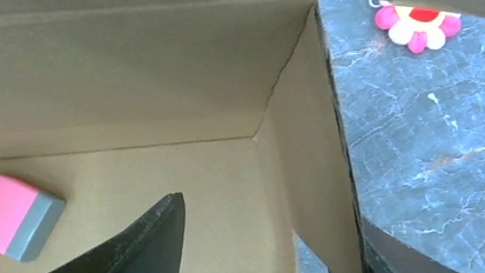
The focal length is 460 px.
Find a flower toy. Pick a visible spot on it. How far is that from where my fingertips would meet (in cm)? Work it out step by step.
Where the fingertips would meet: at (252, 205), depth: about 14.9 cm
Flower toy: at (418, 28), depth: about 33.7 cm
Forward = object depth - fingertip depth = 33.7 - 14.9 = 18.8 cm
Right of the fingertips: about 12.0 cm
Down from the fingertips: about -10.3 cm
Straight-line distance = sqrt(forward^2 + right^2 + down^2) = sqrt(18.8^2 + 12.0^2 + (-10.3)^2) = 24.6 cm
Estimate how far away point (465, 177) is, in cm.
31.8
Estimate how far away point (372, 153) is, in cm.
32.3
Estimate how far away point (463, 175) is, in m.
0.32
